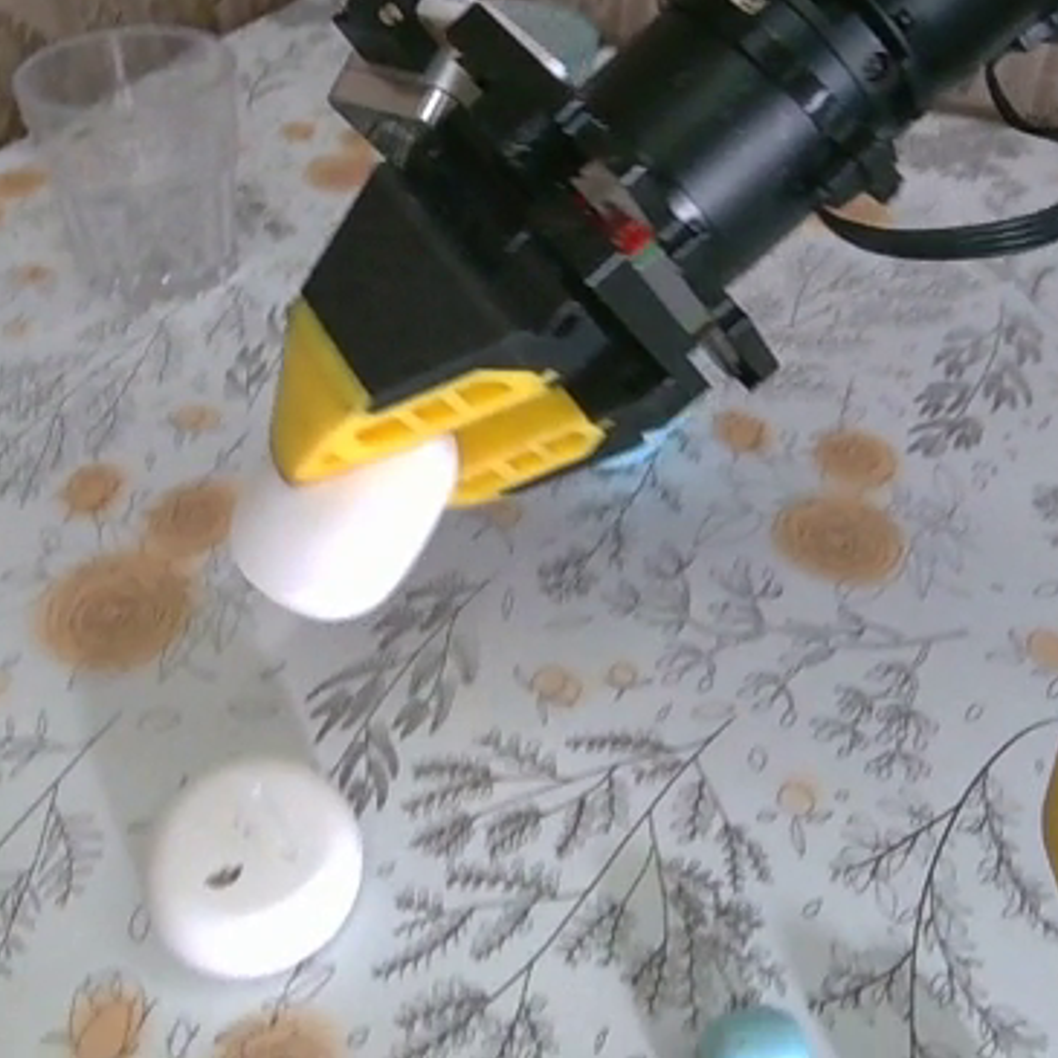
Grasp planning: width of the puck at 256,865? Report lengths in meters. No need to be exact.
Probably around 0.05 m.
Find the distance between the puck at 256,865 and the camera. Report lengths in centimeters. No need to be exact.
Close to 24 cm.
